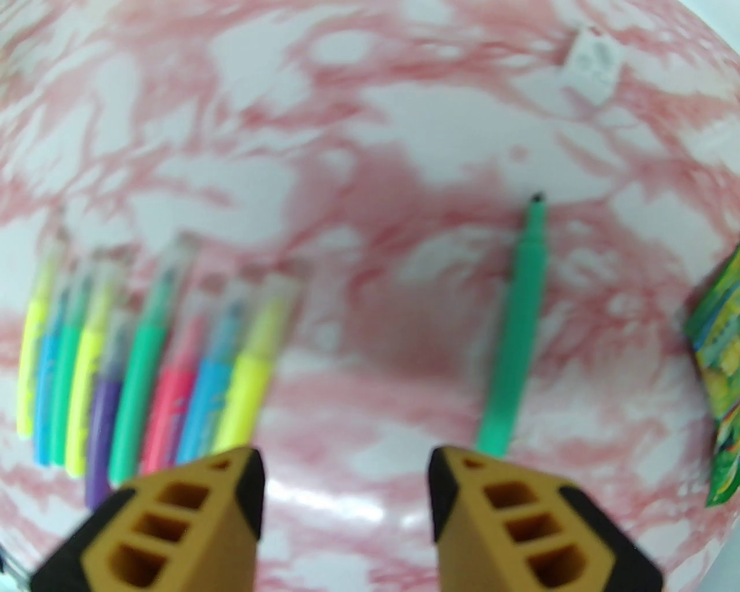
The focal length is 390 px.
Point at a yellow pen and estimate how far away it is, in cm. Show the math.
Location: (250, 377)
Endpoints: (236, 360), (272, 372)
Span in pixels = sqrt((272 - 236)^2 + (372 - 360)^2) = 38 px
Real span ≈ 1.6 cm
Depth = focal length * real span / span in pixels = 390 * 1.6 / 38 = 16.4 cm
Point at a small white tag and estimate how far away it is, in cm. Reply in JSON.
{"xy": [594, 62], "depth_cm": 14.8}
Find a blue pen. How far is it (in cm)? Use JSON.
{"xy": [214, 370], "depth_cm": 15.3}
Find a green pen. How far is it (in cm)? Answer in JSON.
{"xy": [530, 258], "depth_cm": 14.8}
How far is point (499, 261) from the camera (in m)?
0.16
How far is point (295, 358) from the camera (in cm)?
16.3
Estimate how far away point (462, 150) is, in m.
0.16
